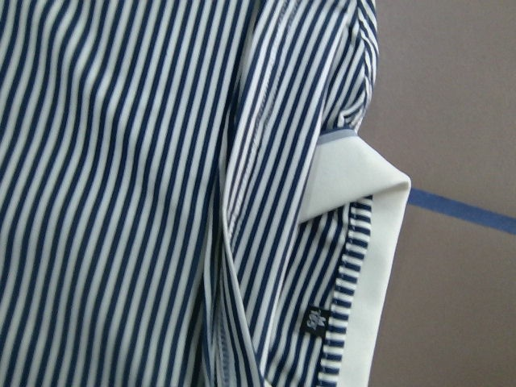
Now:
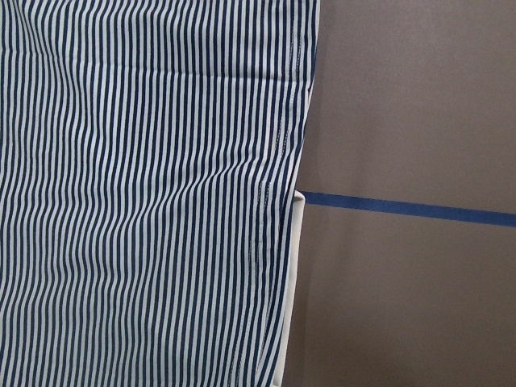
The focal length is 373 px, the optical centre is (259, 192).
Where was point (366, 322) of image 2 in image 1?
[462, 375]
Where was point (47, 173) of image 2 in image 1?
out of view
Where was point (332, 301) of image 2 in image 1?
[425, 344]
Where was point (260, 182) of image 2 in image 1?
moved
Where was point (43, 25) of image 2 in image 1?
out of view
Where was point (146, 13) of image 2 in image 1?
out of view
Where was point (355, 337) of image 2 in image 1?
out of view
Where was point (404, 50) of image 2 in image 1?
out of view
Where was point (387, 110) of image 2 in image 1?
[504, 101]
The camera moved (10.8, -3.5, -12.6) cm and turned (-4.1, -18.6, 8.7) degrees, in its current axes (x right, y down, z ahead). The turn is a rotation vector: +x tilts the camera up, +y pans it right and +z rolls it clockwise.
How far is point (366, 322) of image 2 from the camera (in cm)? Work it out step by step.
Same point in image 1: (462, 375)
Lens distortion: small
Corrected for the turn = (462, 375) rotated by (4.1, 18.6, -8.7) degrees = (683, 340)
Parallax in x = 683 - 366 = 317 px
Pixels from centre = 683 - 259 = 424 px
Depth = (focal length × move right - pixels from centre × move ahead) / parallax = (373 × 10.8 - 424 × (-12.6)) / 317 = (4028.4 - (-5342.4)) / 317 = 9370.8 / 317 = 29.6 cm
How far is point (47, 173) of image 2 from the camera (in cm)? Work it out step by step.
Same point in image 1: out of view, so can't triangulate
Estimated depth ≈ 32.0 cm
